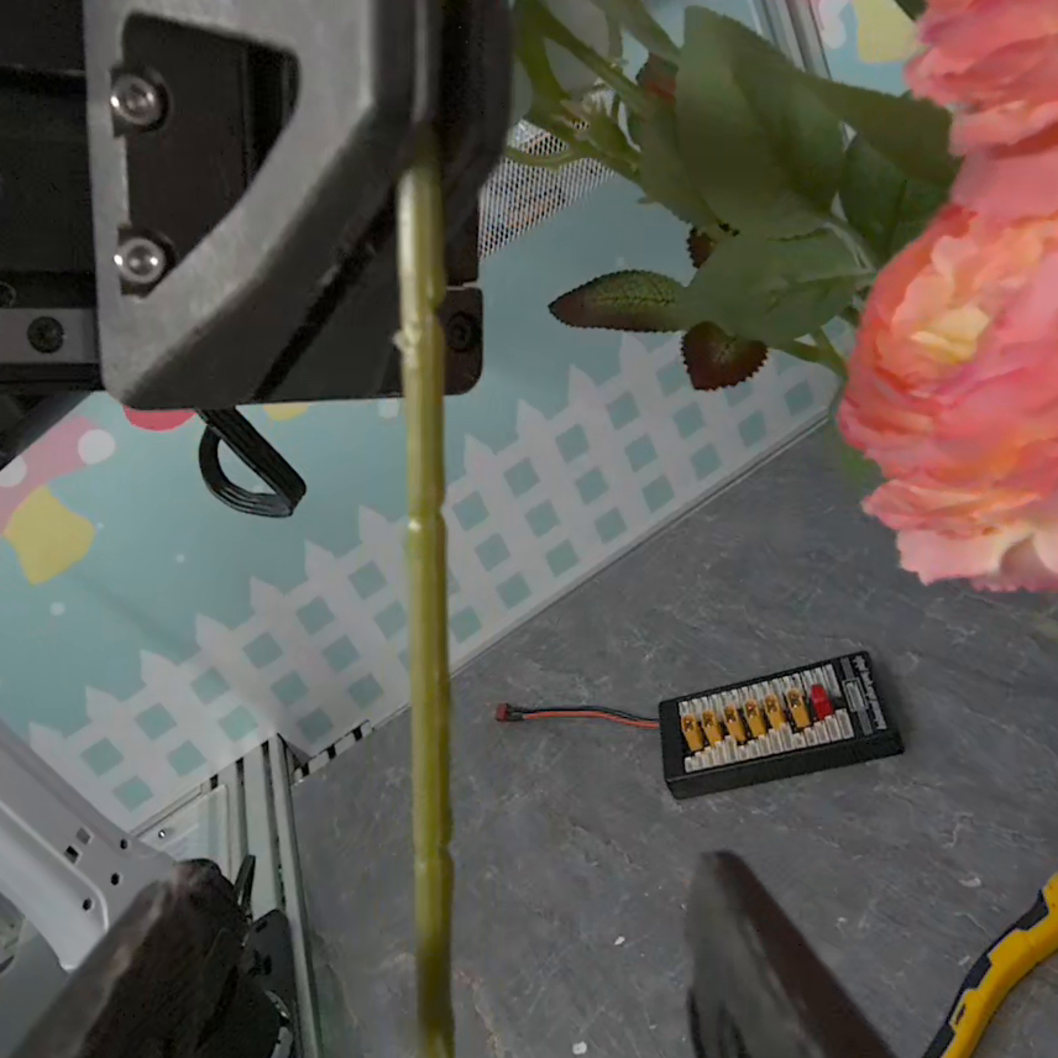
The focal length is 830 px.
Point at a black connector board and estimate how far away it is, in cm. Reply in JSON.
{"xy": [805, 718], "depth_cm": 53.3}
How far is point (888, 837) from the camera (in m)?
0.469
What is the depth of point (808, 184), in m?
0.190
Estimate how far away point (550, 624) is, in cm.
77.0
